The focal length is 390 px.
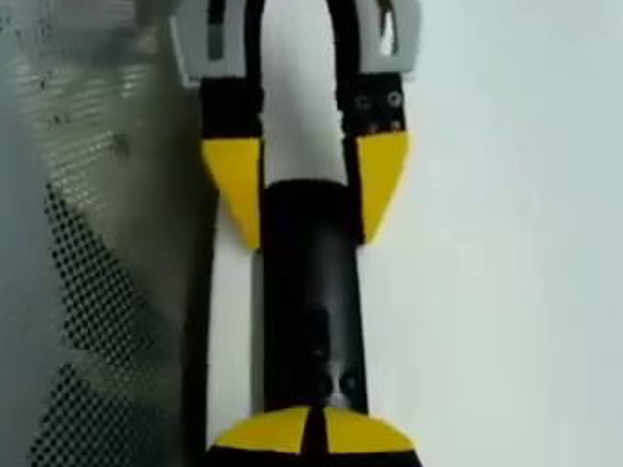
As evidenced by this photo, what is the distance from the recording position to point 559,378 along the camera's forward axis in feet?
0.474

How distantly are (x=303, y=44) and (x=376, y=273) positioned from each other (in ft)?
0.507

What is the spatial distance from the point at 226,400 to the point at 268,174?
0.338ft

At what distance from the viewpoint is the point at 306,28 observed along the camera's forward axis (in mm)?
235

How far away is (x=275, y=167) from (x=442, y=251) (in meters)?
0.088

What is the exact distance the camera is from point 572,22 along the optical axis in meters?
0.288

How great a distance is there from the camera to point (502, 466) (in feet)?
0.420

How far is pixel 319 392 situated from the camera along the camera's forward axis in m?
0.125

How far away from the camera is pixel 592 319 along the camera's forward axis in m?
0.157

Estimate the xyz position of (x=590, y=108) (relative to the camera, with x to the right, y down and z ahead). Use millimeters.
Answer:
(211, -91, 226)

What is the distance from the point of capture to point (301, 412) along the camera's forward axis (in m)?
0.103

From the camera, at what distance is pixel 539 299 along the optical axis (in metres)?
0.161

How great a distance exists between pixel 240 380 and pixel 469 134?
6.81 inches

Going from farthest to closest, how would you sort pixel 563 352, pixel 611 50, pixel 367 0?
pixel 611 50
pixel 563 352
pixel 367 0

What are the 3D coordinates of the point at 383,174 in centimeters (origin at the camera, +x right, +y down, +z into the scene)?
(2.8, -2.2, 14.6)

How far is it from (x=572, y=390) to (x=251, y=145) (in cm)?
17.9

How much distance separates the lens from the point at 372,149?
14.1cm

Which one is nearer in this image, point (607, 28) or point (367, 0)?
point (367, 0)

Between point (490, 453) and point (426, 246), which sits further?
point (426, 246)

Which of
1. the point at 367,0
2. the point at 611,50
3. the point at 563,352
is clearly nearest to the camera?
the point at 367,0

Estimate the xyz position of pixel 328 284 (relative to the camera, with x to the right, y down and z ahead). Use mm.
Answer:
(6, 19, 144)

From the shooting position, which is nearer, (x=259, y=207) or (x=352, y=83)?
(x=352, y=83)

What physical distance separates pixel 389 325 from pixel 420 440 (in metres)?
0.050
